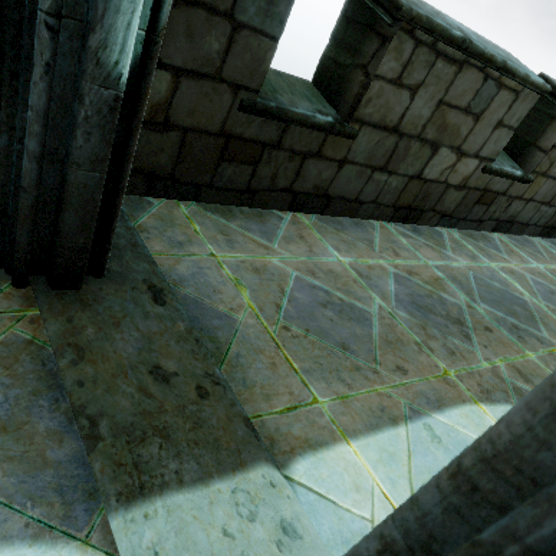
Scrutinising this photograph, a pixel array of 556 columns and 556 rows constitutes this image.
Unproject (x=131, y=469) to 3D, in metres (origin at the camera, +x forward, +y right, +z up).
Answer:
(1.47, -0.50, -0.65)

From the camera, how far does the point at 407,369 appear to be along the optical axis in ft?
9.31

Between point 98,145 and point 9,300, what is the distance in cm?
80

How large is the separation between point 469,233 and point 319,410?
176 inches

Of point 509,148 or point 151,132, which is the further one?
point 509,148

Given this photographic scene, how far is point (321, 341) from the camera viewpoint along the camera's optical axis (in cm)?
269

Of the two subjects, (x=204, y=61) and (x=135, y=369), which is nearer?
(x=135, y=369)

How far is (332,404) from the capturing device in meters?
2.28

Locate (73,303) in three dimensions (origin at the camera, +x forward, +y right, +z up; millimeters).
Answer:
(1988, -921, -120)

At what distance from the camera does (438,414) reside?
2601mm

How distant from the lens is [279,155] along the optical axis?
364 cm

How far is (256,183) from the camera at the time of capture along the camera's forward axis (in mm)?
3690

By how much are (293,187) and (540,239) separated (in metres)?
5.14

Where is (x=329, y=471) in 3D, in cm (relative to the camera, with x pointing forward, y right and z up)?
(192, 22, -83)

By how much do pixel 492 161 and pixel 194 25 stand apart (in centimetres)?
379

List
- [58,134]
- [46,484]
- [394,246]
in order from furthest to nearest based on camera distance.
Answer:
[394,246]
[58,134]
[46,484]

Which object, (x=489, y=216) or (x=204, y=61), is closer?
(x=204, y=61)

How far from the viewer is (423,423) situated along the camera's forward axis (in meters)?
2.47

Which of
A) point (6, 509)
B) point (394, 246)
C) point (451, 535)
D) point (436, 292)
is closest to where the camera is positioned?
point (451, 535)

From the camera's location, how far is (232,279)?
2823mm

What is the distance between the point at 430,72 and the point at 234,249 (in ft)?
7.23

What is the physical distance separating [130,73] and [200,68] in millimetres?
1239

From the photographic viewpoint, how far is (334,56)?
12.9ft
